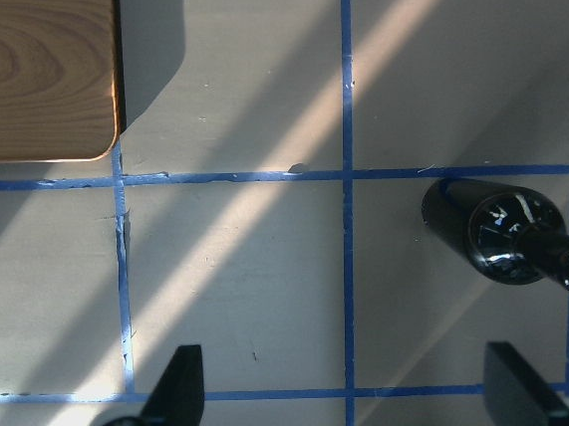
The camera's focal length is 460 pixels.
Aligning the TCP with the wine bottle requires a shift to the right.
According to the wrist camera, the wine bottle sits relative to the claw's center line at 1.4 centimeters up.
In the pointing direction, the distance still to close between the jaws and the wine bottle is 16.0 centimeters.
